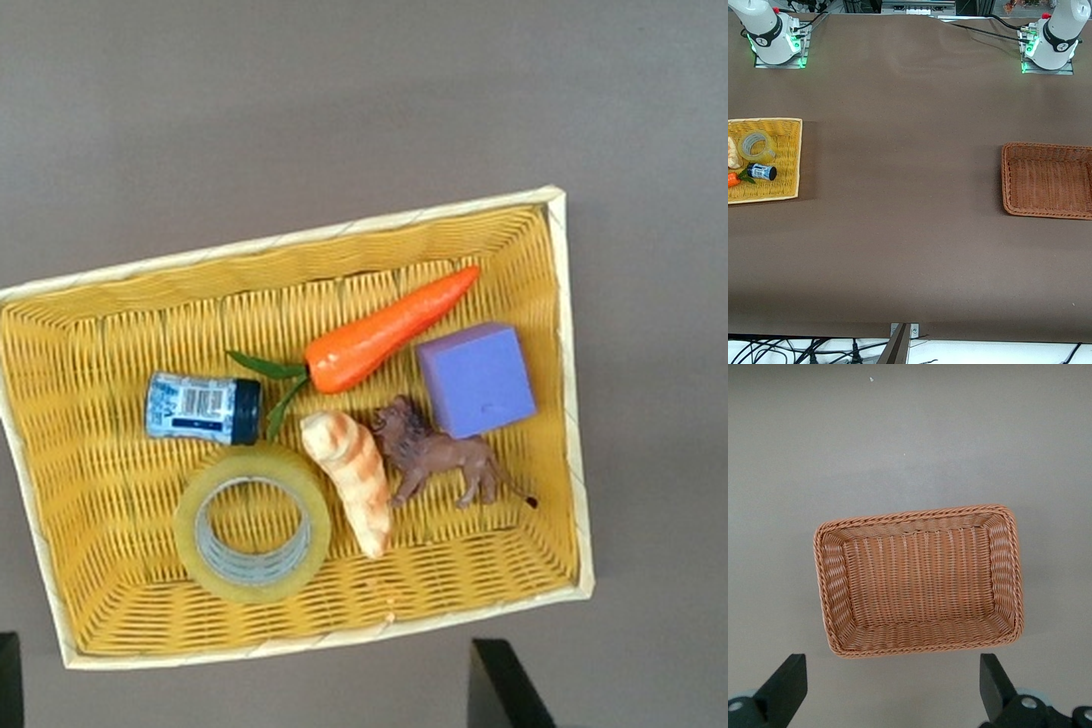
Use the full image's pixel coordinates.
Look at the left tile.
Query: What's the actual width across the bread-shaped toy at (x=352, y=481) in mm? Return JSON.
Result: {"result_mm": 39}
